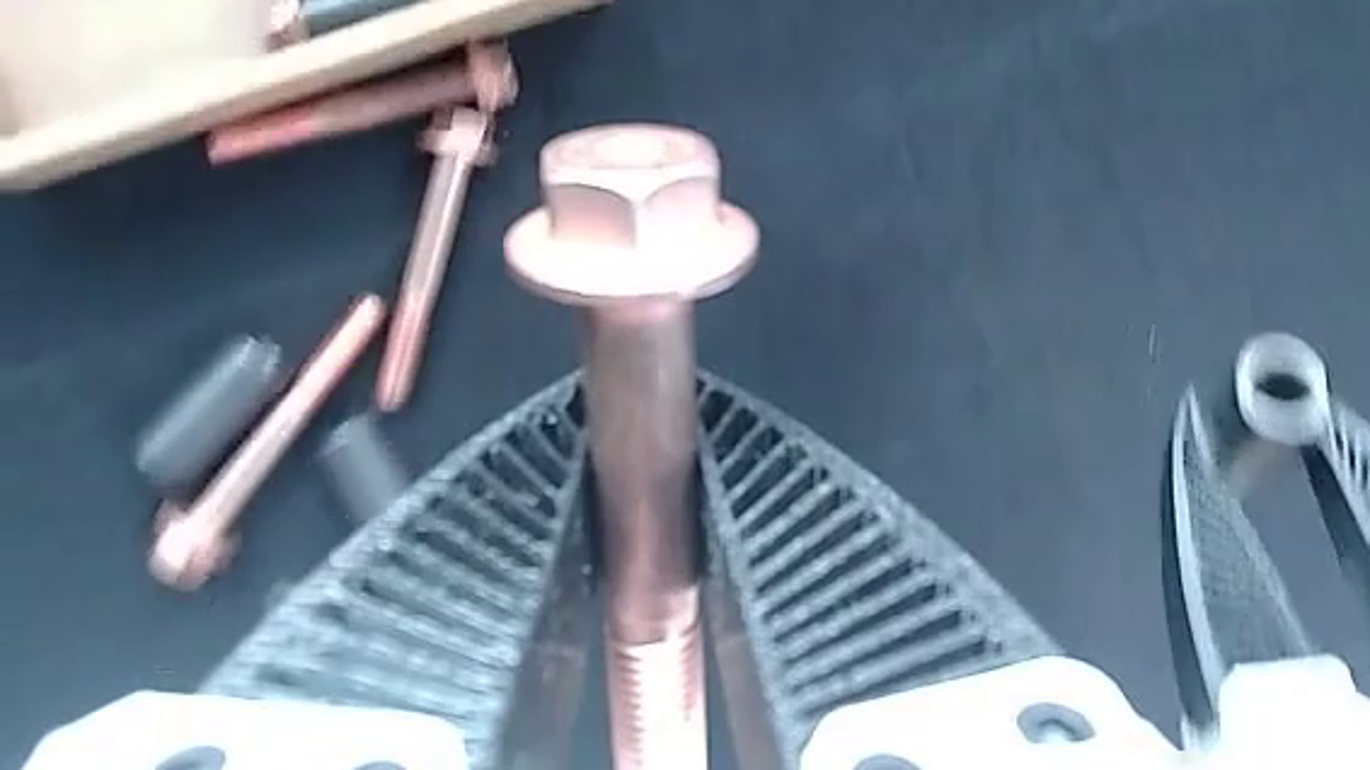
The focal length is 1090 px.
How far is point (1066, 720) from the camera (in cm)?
7.9
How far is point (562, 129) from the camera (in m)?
0.291
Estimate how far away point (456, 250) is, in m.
0.287
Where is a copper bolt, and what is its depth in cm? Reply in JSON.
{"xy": [461, 139], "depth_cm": 28.1}
